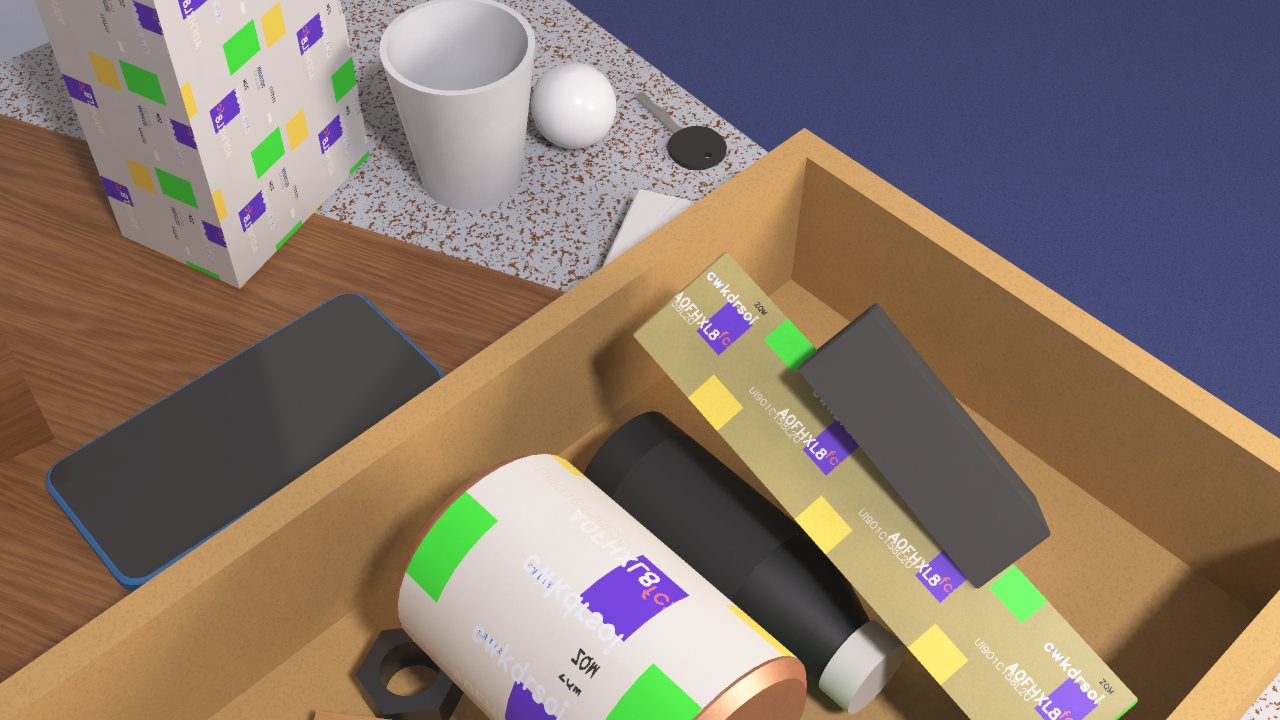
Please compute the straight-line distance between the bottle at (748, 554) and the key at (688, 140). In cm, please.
26.3 cm
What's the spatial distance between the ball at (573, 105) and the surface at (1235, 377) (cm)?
109.7 cm
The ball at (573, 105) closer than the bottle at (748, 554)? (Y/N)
N
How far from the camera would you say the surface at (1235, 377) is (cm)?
154.5 cm
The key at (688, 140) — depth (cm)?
70.3 cm
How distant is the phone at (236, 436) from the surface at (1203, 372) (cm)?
122.2 cm
